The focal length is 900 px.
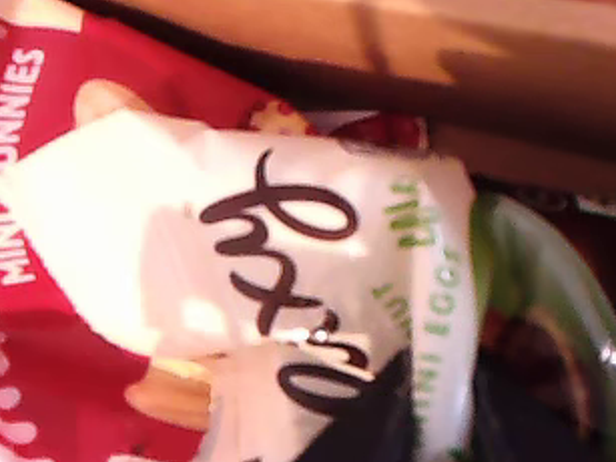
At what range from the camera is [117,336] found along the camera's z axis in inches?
6.10

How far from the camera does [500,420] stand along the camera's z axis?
0.348ft

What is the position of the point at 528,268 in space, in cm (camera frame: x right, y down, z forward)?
(3.3, 0.6, 13.5)

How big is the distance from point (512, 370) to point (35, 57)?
99mm

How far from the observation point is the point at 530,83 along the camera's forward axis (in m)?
0.14

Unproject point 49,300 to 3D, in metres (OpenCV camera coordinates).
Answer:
(-0.044, 0.012, 0.162)

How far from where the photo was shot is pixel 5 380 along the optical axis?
0.16 m

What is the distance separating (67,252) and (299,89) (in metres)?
0.07

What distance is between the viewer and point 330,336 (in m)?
0.14

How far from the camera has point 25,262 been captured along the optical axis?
159 mm

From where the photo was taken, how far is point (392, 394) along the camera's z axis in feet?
0.38

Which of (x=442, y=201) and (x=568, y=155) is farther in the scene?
(x=568, y=155)

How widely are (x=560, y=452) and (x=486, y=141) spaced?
9.8 cm

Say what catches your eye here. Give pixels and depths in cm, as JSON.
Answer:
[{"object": "green-and-dark wrapper", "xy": [560, 372], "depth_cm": 13.2}, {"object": "white Galaxy bag", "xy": [287, 292], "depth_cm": 13.8}]

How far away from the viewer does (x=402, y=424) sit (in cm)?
11.1

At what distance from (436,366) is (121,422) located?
0.07 meters
